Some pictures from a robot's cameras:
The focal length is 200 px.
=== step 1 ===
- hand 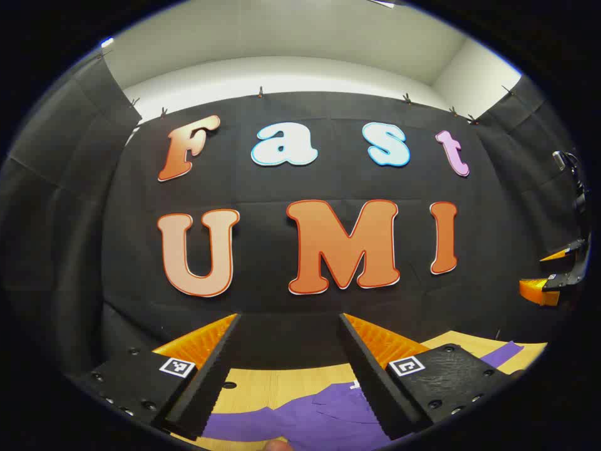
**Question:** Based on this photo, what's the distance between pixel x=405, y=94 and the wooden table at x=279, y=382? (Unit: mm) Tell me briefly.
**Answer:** Around 1710 mm, point to point.

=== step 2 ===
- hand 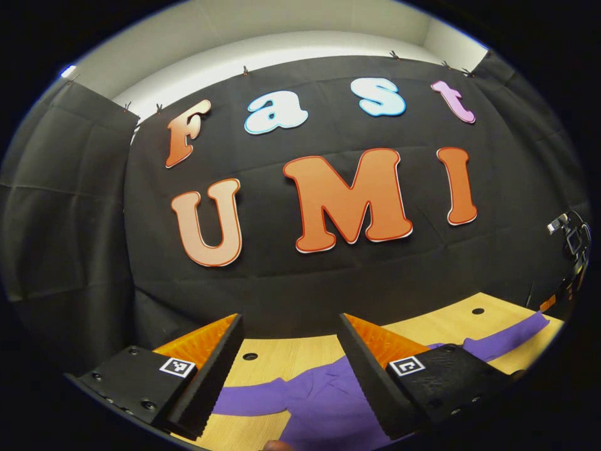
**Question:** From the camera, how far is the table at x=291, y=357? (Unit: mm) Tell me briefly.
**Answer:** Its depth is about 546 mm.

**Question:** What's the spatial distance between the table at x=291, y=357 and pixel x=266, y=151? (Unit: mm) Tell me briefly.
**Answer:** Somewhere around 814 mm.

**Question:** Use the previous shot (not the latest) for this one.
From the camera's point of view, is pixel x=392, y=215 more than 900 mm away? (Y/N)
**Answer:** N

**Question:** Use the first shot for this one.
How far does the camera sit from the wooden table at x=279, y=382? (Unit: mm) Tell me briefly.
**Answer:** Around 499 mm.

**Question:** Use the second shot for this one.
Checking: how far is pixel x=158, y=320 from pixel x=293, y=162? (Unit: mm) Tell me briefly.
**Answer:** 989 mm or so.

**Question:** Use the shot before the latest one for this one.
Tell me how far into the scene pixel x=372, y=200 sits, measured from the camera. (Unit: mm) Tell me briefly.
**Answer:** Around 647 mm.

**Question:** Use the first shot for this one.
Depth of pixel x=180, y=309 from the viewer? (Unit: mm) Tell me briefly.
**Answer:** 559 mm or so.

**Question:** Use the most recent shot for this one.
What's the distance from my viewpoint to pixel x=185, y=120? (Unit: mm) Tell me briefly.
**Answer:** I'd estimate 714 mm.

